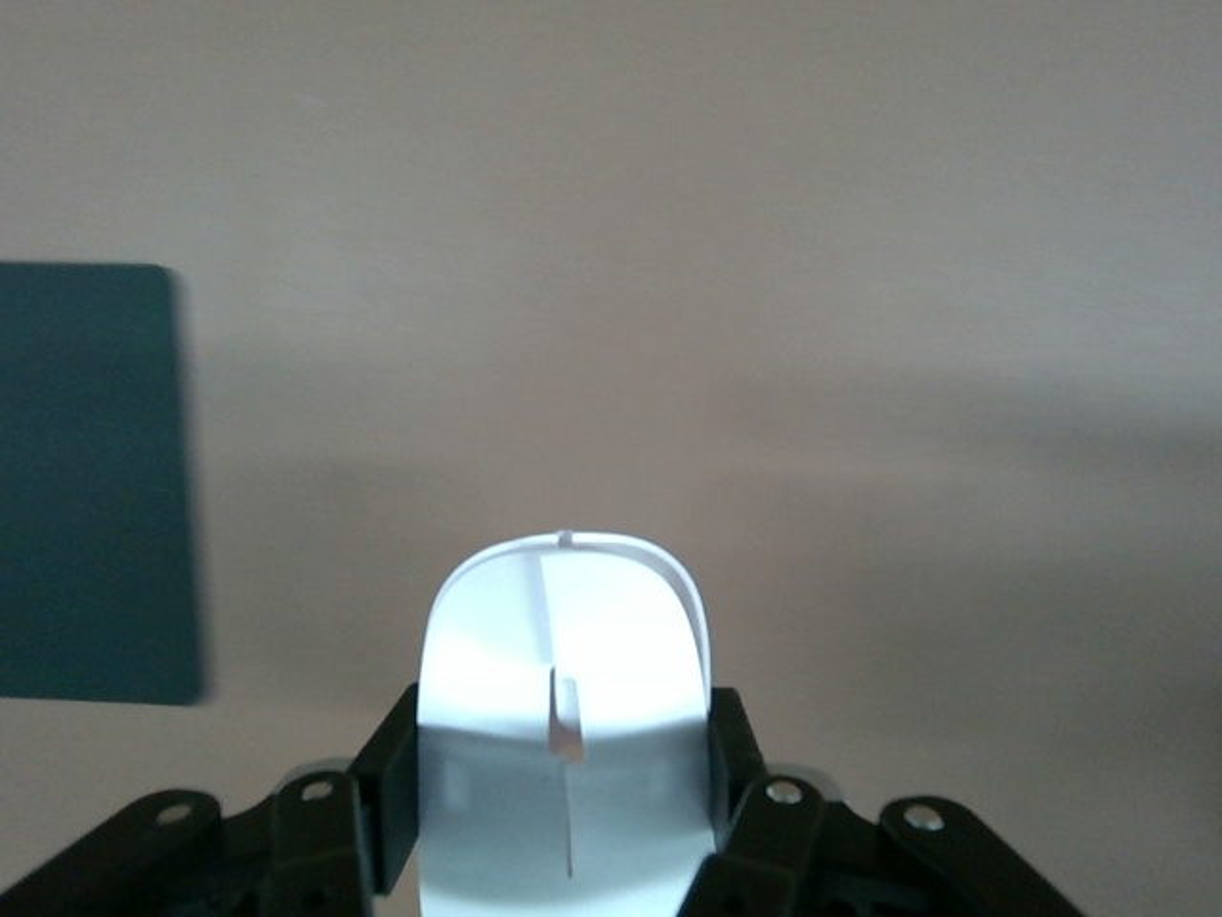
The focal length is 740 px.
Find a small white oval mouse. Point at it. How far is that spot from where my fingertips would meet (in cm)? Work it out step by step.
Where the fingertips would meet: pixel (570, 746), depth ≈ 16.4 cm
Small white oval mouse: pixel (566, 682), depth ≈ 13.3 cm
Forward = object depth − fingertip depth = 13.3 − 16.4 = -3.1 cm
Right of the fingertips ≈ 0.1 cm
Down from the fingertips ≈ -2.3 cm
Distance = √(forward² + right² + down²) = √((-3.1)² + 0.1² + (-2.3)²) = 3.9 cm
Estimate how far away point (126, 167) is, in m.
0.31
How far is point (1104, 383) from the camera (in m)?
0.31
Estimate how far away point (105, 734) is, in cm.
36.0
